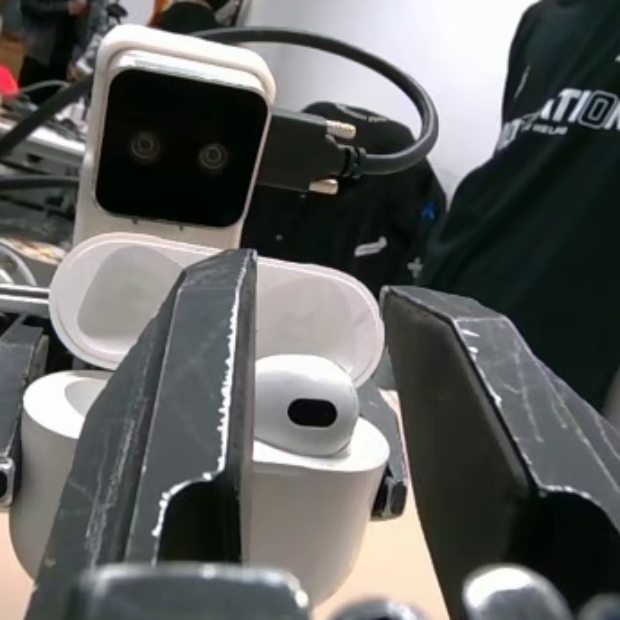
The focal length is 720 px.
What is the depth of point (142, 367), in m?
0.07
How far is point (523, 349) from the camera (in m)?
0.07
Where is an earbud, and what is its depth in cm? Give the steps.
Position in the image: (306, 405)
Edge pixels: (305, 455), (308, 356)
Size in pixels = sqrt((308 - 305)^2 + (455 - 356)^2) = 99 px
Physical size: about 1.6 cm
Depth = focal length * physical size / size in pixels = 720 * 1.6 / 99 = 11.6 cm
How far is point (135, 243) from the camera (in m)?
0.16
